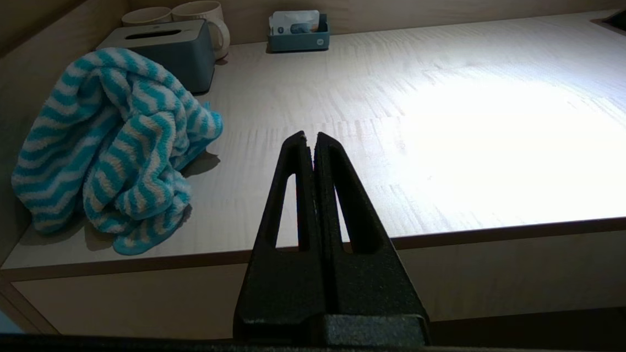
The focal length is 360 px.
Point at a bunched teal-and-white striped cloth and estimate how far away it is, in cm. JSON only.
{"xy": [113, 149], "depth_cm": 32.4}
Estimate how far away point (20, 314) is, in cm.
37.5
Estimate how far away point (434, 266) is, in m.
0.347
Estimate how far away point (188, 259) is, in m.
0.329
